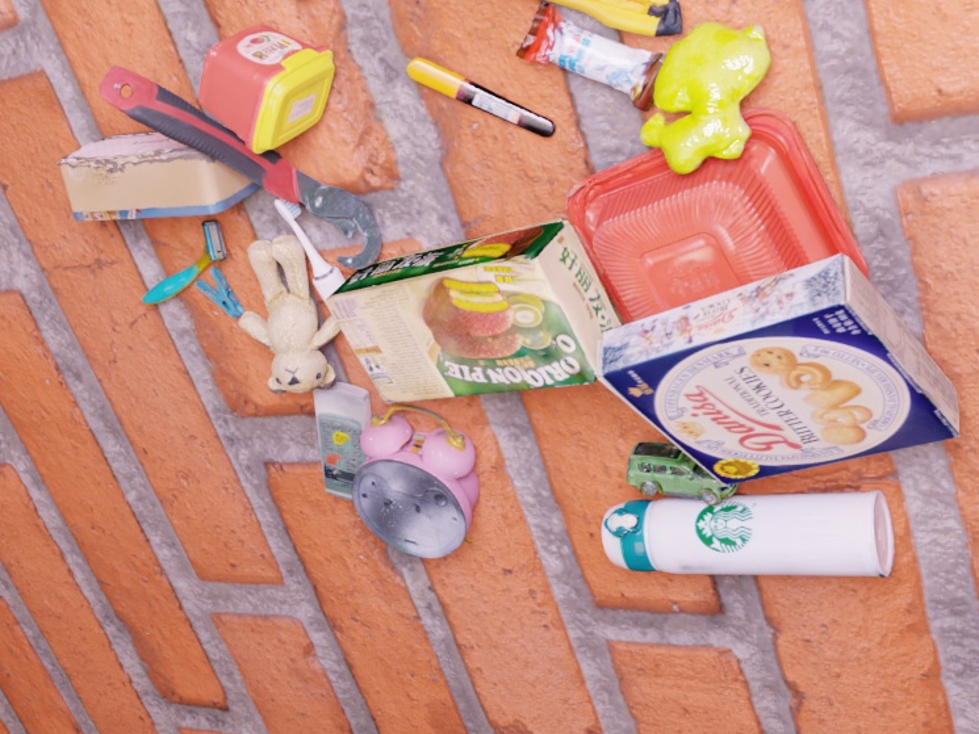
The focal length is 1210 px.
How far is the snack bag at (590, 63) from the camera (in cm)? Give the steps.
Edges: (529, 28), (654, 82)
True size ≈ 9.7 cm
Size in pixels = √((654 - 529)² + (82 - 28)²) = 136 px
Depth = focal length × true size / size in pixels = 1210 × 9.7 / 136 = 86.3 cm
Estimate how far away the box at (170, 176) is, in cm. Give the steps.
Edges: (67, 195), (257, 186)
True size ≈ 16.7 cm
Size in pixels = √((257 - 67)² + (195 - 186)²) = 190 px
Depth = focal length × true size / size in pixels = 1210 × 16.7 / 190 = 106.4 cm
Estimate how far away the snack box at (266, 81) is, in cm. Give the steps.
Edges: (198, 90), (331, 89)
True size ≈ 10.6 cm
Size in pixels = √((331 - 198)² + (90 - 89)²) = 133 px
Depth = focal length × true size / size in pixels = 1210 × 10.6 / 133 = 96.4 cm
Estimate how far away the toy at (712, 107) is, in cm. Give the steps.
Edges: (726, 25), (683, 175)
True size ≈ 10.5 cm
Size in pixels = √((726 - 683)² + (175 - 25)²) = 156 px
Depth = focal length × true size / size in pixels = 1210 × 10.5 / 156 = 81.4 cm
